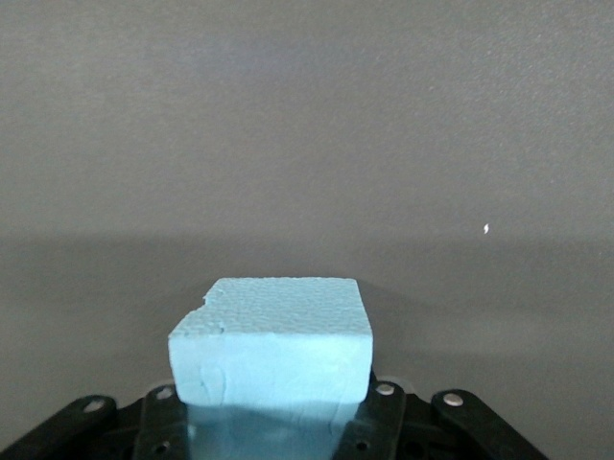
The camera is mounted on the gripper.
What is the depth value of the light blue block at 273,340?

0.108 metres.

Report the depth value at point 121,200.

0.159 metres.

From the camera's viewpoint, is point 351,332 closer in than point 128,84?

Yes.

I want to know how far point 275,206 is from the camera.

0.155 metres.

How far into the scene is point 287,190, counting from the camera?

0.154 metres.

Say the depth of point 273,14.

0.142 metres.

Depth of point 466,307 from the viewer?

0.157 metres.

